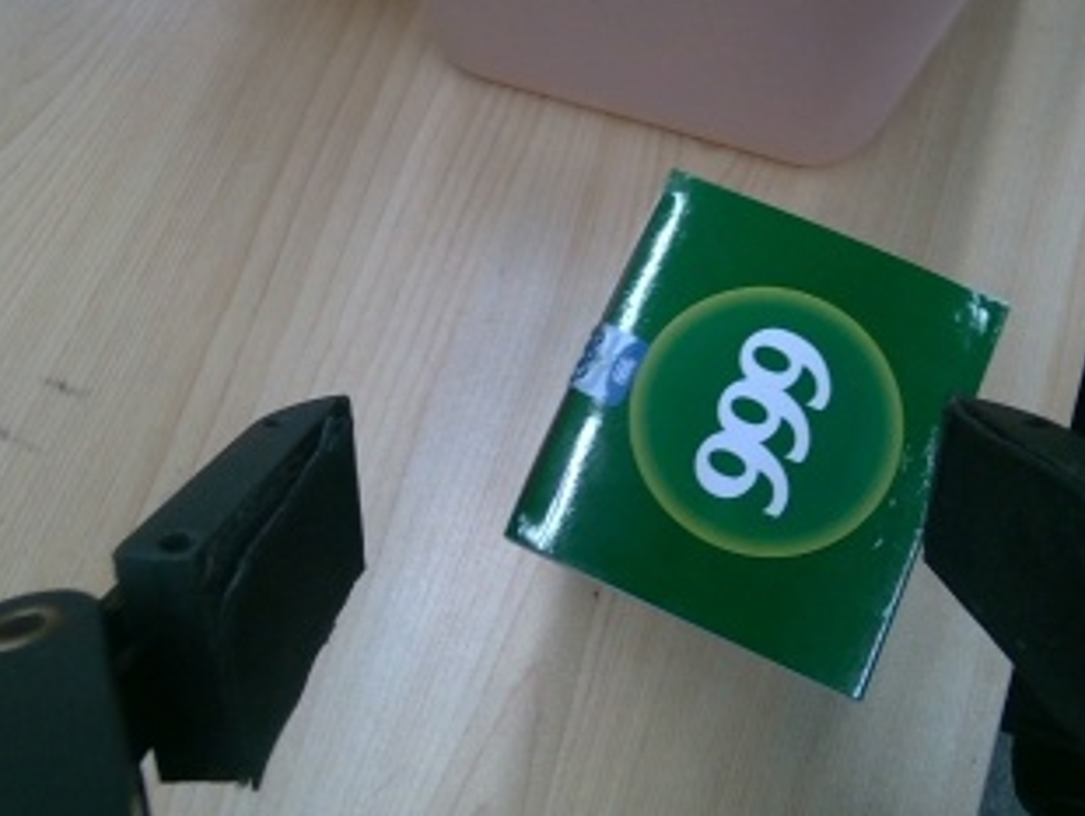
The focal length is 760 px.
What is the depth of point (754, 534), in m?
0.148
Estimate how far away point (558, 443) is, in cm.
15.4
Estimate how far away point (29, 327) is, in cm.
24.9
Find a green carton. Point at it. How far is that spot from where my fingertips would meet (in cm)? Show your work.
Where the fingertips would meet: at (628, 446), depth ≈ 11.4 cm
Green carton: at (726, 492), depth ≈ 15.0 cm
Ahead = object depth − fingertip depth = 15.0 − 11.4 = 3.6 cm
Right of the fingertips ≈ 2.2 cm
Down from the fingertips ≈ 1.1 cm
Distance = √(ahead² + right² + down²) = √(3.6² + 2.2² + 1.1²) = 4.4 cm
